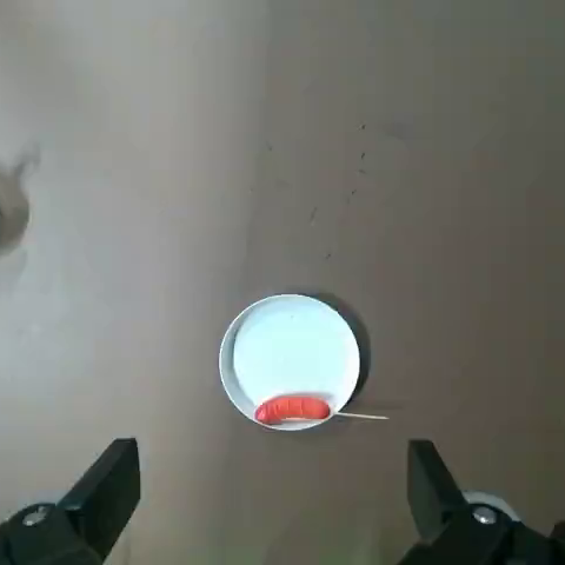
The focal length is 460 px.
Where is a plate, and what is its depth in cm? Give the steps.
Location: (287, 347)
Edge pixels: (219, 372), (359, 352)
Size in pixels = sqrt((359 - 219)^2 + (372 - 352)^2) = 141 px
Actual size ≈ 18.7 cm
Distance from the camera = focal length * actual size / size in pixels = 460 * 18.7 / 141 = 61.0 cm
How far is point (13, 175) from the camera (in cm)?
58.7
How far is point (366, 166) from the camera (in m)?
0.587
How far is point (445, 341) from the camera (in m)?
0.613
